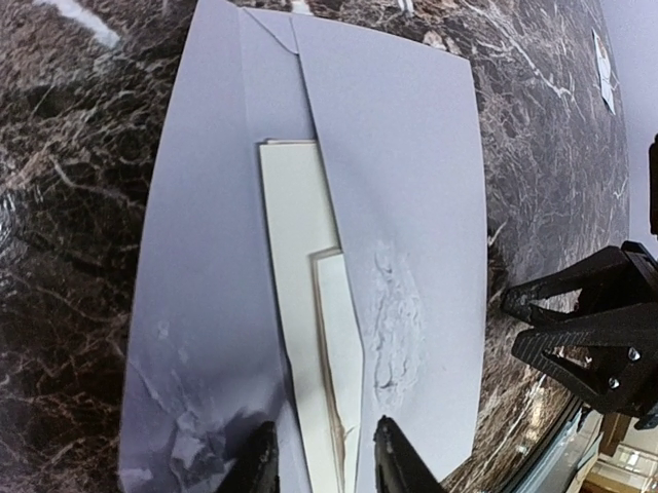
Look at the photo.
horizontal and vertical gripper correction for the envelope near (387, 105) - Right 20mm / up 86mm.
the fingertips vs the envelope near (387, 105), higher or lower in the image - Lower.
